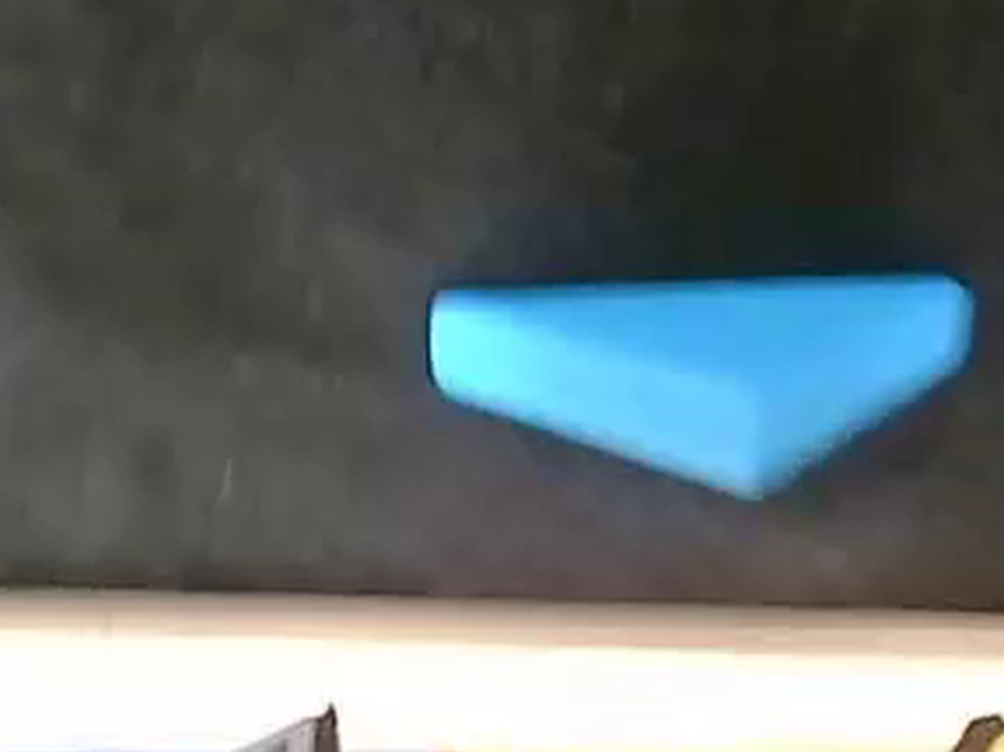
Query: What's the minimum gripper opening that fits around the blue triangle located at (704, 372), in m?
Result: 0.018 meters.
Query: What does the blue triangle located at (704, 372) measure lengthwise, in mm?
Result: 44 millimeters.
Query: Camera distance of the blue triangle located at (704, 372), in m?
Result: 0.130 meters.
